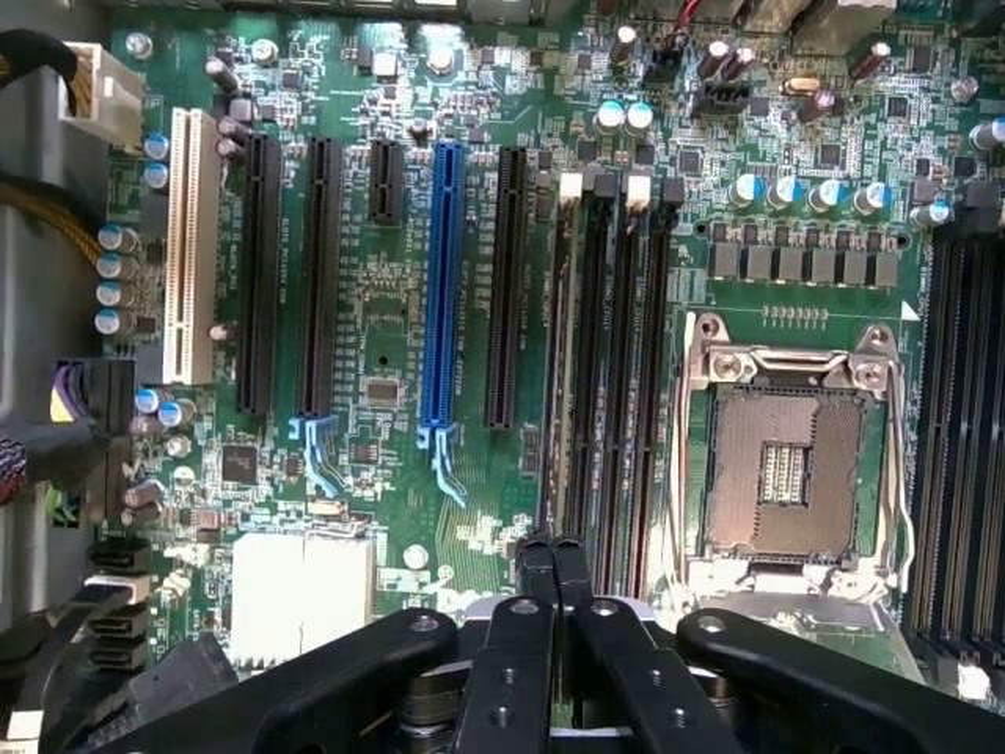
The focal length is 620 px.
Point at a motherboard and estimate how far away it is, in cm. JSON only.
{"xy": [456, 289], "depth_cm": 20.0}
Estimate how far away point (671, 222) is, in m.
0.188
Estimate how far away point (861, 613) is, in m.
0.200
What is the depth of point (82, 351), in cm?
20.2
